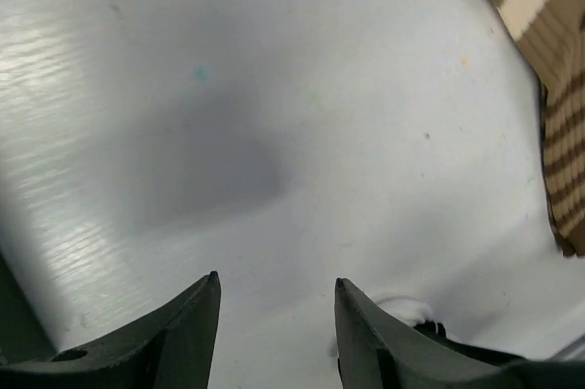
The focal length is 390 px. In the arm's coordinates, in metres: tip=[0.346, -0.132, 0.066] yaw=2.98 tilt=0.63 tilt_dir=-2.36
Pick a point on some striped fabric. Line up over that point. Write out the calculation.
Striped fabric: at (561, 35)
Spot straight below the gripper: (236, 233)
Error right in the picture ≈ 0.188 m
Error up in the picture ≈ 0.100 m
Picture right, in the arm's axes = (cos(yaw), sin(yaw)) = (cos(2.98), sin(2.98)) = (-0.987, 0.161)
Picture up, in the arm's axes = (-sin(yaw), cos(yaw)) = (-0.161, -0.987)
Move = error right × picture right + error up × picture up = 0.188 × (-0.987, 0.161) + 0.100 × (-0.161, -0.987) = (-0.202, -0.068) m
Goal = tip + move = (0.346, -0.132) + (-0.202, -0.068) = (0.144, -0.200) m
Distance to move = √((-0.202)² + (-0.068)²) = 0.213 m
Lined up before the move (within 0.02 m)? 0.213 ≥ 0.02, so no
